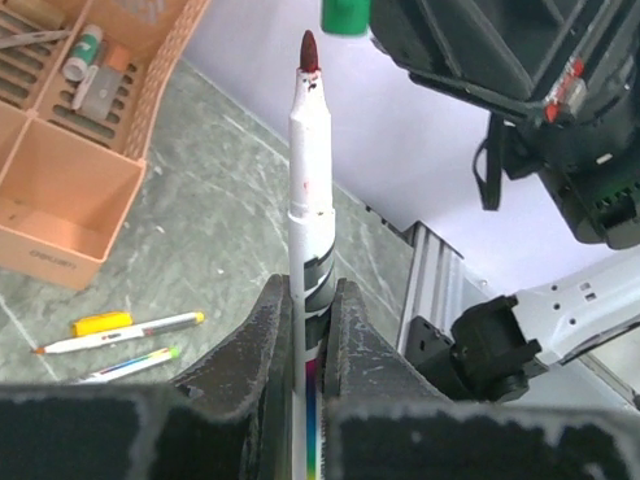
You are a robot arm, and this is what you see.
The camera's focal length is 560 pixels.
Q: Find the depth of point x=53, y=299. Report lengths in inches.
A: 16.6
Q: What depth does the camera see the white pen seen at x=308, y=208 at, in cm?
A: 11.2
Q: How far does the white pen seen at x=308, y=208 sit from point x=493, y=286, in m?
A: 0.807
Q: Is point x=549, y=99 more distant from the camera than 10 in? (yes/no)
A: No
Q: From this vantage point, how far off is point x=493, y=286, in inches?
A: 34.1
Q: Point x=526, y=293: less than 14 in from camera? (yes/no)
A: No
